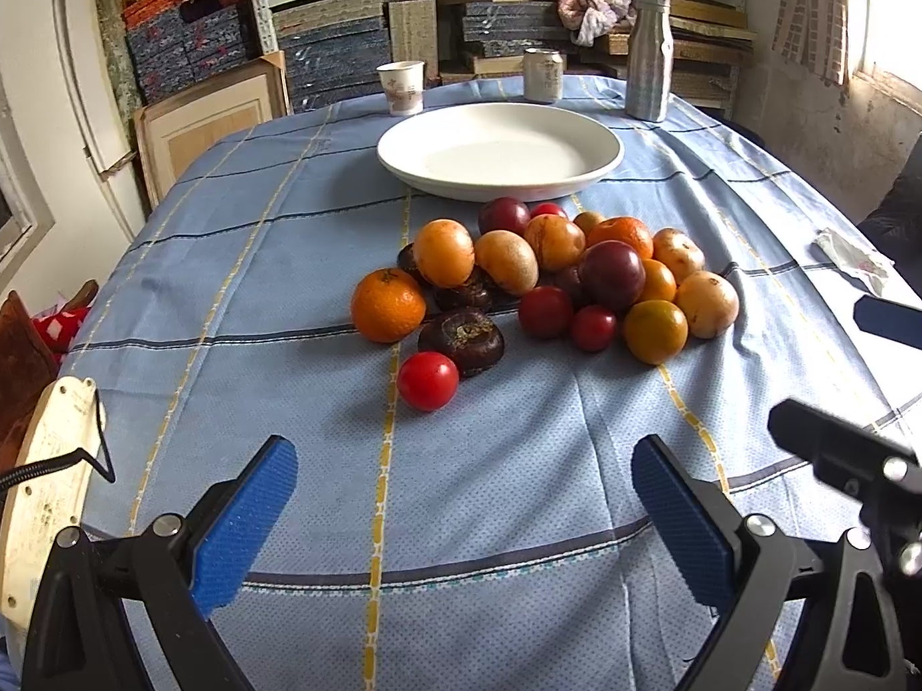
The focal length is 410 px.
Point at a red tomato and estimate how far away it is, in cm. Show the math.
Location: (427, 381)
Endpoints: (398, 371), (455, 390)
Span in pixels = sqrt((455 - 398)**2 + (390 - 371)**2) = 60 px
True span ~ 3.0 cm
Distance = focal length * true span / span in pixels = 410 * 3.0 / 60 = 20.5 cm
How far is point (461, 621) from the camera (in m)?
0.127
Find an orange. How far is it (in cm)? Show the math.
Location: (386, 300)
Endpoints: (360, 332), (413, 279)
Span in pixels = sqrt((413 - 360)**2 + (332 - 279)**2) = 75 px
True span ~ 4.5 cm
Distance = focal length * true span / span in pixels = 410 * 4.5 / 75 = 24.6 cm
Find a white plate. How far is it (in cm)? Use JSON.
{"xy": [486, 150], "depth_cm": 44.1}
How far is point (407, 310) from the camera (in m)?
0.238
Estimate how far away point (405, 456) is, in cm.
19.3
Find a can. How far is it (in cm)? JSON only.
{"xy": [544, 67], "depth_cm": 54.6}
